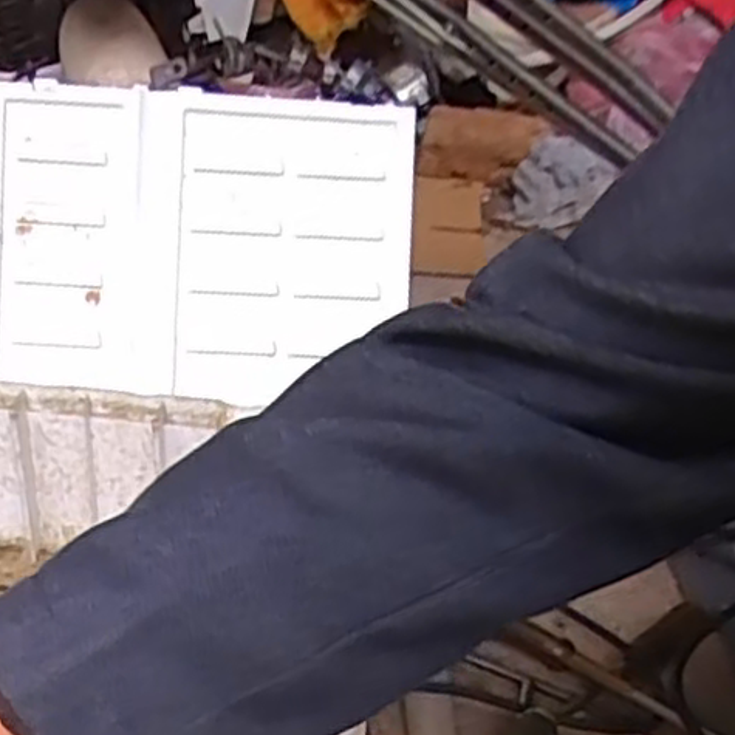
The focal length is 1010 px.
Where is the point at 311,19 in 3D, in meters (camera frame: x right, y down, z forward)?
(-0.110, -0.597, 1.865)

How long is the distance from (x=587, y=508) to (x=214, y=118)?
2.021ft

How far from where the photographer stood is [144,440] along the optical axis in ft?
2.295

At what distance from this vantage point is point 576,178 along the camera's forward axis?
1.530 metres

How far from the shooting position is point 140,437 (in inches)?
27.50

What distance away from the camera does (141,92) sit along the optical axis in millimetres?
833

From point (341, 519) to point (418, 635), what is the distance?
0.041m

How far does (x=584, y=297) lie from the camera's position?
0.954ft

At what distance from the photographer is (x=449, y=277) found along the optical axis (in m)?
1.358

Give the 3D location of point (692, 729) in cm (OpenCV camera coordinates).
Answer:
(21.5, 24.6, 71.3)

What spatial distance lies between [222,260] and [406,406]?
1.821 ft

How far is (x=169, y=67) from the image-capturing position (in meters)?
0.845

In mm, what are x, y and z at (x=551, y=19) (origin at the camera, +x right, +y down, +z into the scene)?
(147, -292, 959)

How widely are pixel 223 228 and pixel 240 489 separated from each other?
22.36 inches

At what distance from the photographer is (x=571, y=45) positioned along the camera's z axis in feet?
3.196

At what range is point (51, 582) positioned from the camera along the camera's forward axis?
0.287 meters
